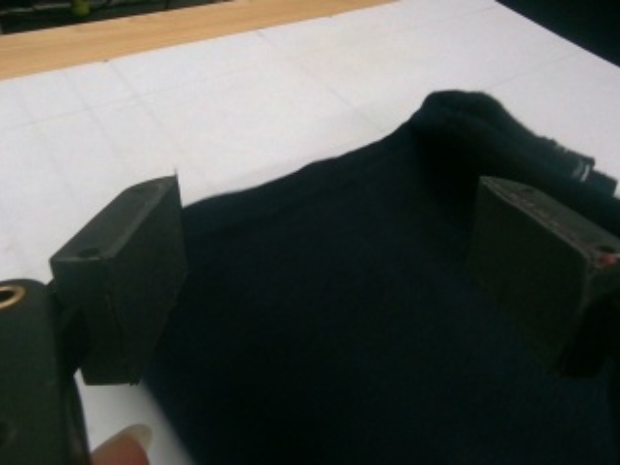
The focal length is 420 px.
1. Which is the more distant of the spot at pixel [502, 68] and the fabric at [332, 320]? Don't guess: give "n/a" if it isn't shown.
The spot at pixel [502, 68].
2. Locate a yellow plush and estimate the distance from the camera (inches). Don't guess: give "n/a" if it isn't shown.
n/a
